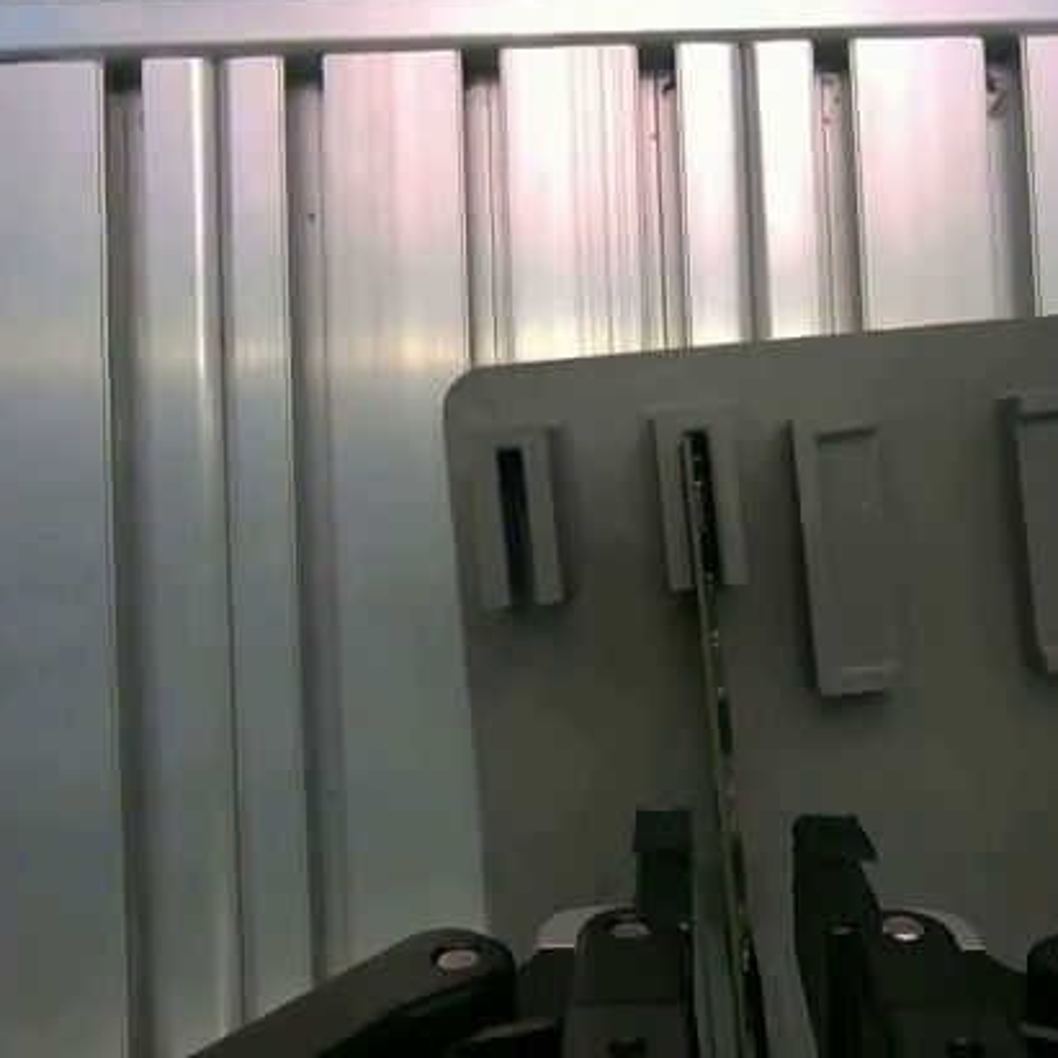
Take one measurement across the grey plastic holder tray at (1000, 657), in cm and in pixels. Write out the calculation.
True span ≈ 13.5 cm
Edge pixels: (961, 327), (1012, 951)
Span in the image = √((1012 − 961)² + (951 − 327)²) = 626 px
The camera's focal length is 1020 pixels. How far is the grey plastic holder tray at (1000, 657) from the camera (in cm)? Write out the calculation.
Depth = focal length × true span / span in the image = 1020 × 13.5 / 626 = 22.0 cm
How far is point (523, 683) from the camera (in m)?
0.218
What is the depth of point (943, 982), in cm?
10.2
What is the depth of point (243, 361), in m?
0.225
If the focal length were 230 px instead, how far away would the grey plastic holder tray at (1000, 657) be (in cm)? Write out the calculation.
Depth = focal length × true span / span in the image = 230 × 13.5 / 626 = 5.0 cm
